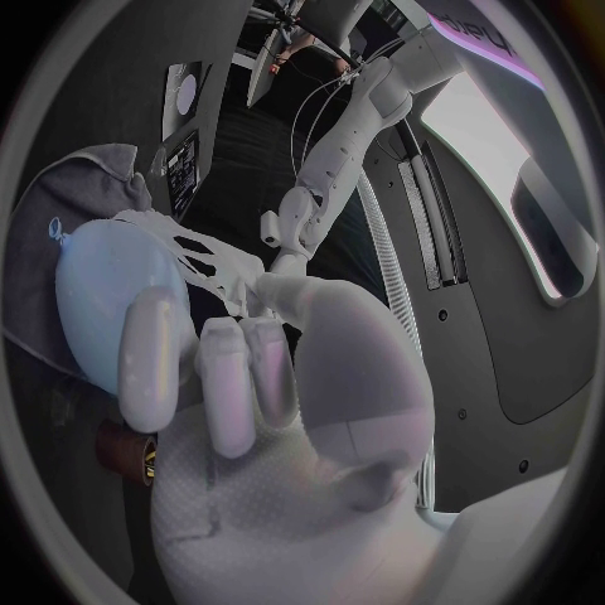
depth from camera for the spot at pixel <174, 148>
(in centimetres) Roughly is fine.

Somewhere near 28 centimetres.

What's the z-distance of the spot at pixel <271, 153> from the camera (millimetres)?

I'd estimate 1499 millimetres.

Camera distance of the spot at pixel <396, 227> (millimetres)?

Depth: 1556 millimetres.

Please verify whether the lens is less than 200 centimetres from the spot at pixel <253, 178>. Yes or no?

yes

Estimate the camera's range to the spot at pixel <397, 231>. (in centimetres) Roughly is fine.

154 centimetres.

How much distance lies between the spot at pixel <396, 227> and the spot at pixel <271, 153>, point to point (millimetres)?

Approximately 1445 millimetres.

